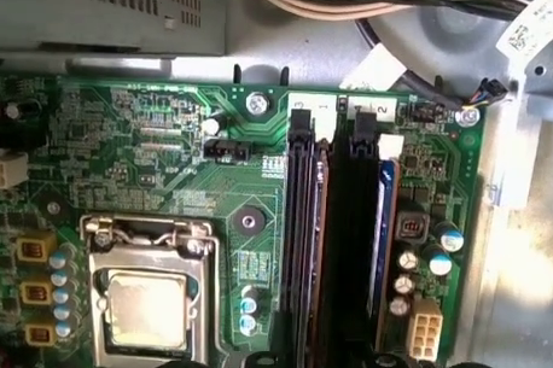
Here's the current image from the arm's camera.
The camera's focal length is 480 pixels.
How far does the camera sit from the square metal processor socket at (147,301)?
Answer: 18 centimeters
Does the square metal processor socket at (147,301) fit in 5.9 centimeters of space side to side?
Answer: Yes
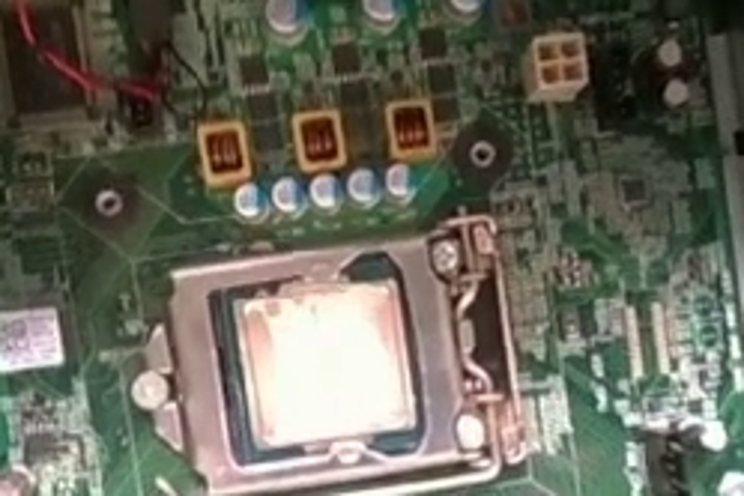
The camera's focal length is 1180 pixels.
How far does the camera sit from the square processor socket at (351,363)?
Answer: 23 centimeters
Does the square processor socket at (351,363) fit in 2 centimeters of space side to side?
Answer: No
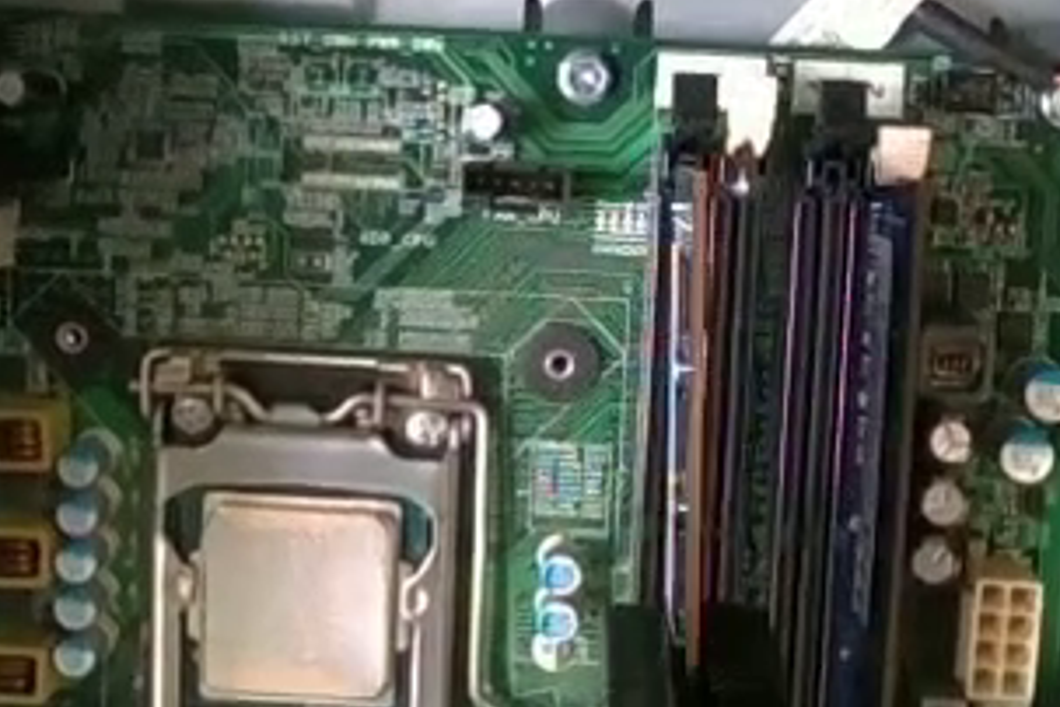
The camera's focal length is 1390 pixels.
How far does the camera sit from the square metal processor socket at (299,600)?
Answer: 21 centimeters
